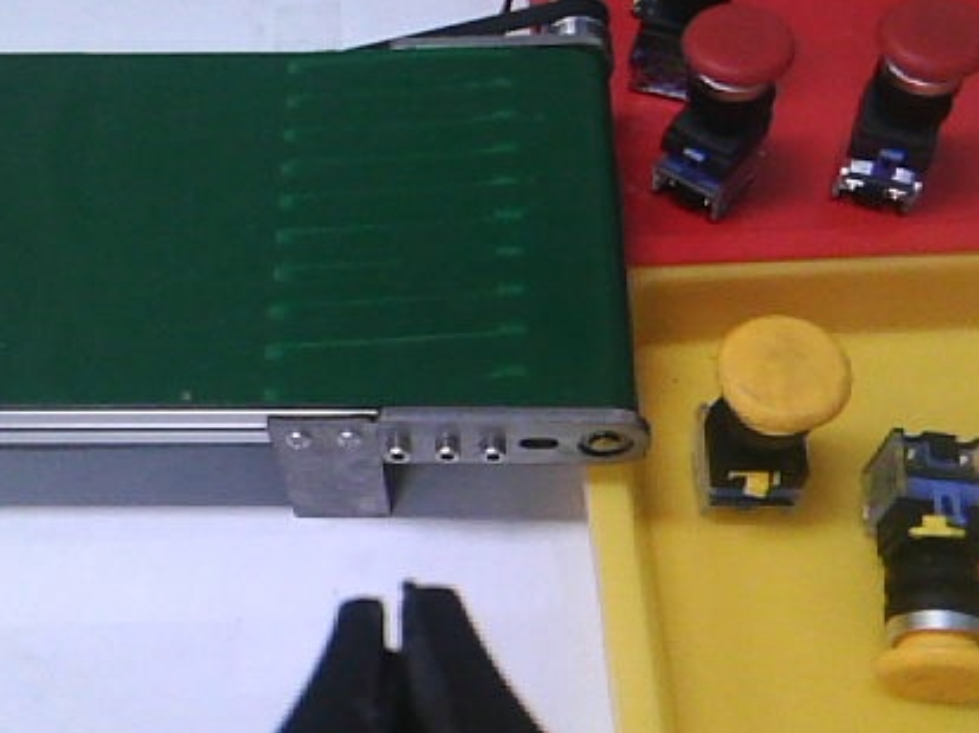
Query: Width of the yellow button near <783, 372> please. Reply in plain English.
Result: To grasp the yellow button near <783, 372>, the gripper must open about 1.4 inches.
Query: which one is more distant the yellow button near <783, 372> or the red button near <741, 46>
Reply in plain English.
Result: Out of the yellow button near <783, 372> and the red button near <741, 46>, the one further from the camera is the red button.
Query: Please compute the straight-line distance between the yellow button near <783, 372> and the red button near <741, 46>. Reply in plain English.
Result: The real-world distance between the yellow button near <783, 372> and the red button near <741, 46> is approximately 5.1 inches.
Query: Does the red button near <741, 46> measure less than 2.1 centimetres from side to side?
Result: nope
